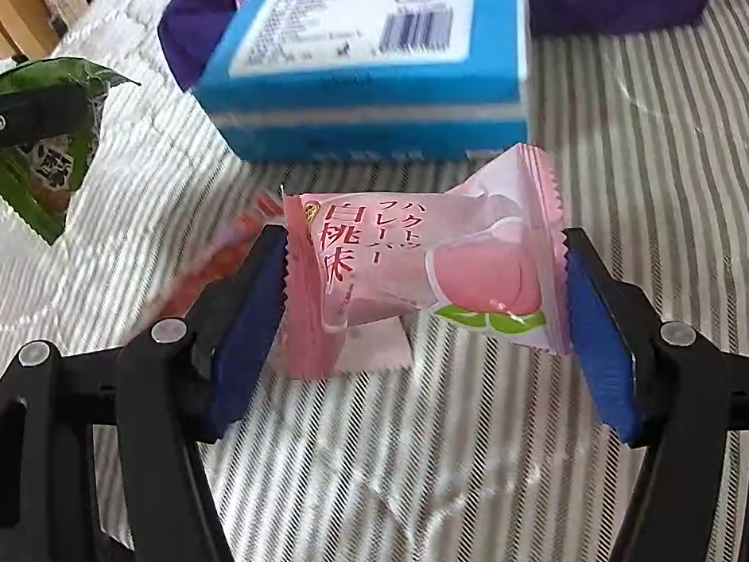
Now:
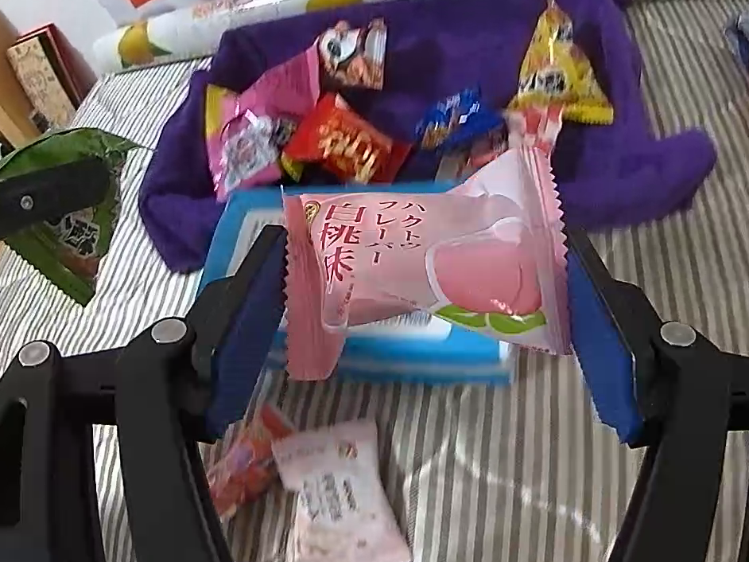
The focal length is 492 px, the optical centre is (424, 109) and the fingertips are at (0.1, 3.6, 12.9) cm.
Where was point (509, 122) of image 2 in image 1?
out of view
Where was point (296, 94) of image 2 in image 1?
out of view
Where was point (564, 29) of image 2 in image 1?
out of view
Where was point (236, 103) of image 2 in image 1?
out of view
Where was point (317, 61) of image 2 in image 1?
out of view
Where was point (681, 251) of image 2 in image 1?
[694, 55]
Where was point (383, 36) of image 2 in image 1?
out of view
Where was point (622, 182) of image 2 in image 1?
out of view
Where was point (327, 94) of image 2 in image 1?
out of view
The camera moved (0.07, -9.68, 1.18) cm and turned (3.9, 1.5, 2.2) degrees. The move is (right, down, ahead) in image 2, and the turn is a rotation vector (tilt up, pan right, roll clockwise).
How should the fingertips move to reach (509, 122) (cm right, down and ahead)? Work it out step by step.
Match in image 1: out of view, so can't triangulate
Estimated depth: about 28.8 cm
Right of the camera = (x - centre x) * depth / focal length = (509 - 424) * 28.8 / 492 = 5.0 cm
Down from the camera = (y - centre y) * depth / focal length = (122 - 109) * 28.8 / 492 = 0.8 cm
Offset = (right, down, depth) - fingertips = (5.0, 0.8, 28.8) - (0.1, 3.6, 12.9) = (4.9, -2.8, 15.9) cm
Between the fingers? no
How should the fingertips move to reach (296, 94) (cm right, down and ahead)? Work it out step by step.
Match in image 1: out of view, so can't triangulate
Estimated depth: about 33.0 cm
Right of the camera: about -8.8 cm
Down from the camera: about -1.0 cm
Offset = (right, down, depth) - fingertips = (-8.8, -1.0, 33.0) - (0.1, 3.6, 12.9) = (-8.9, -4.6, 20.1) cm
Between the fingers? no
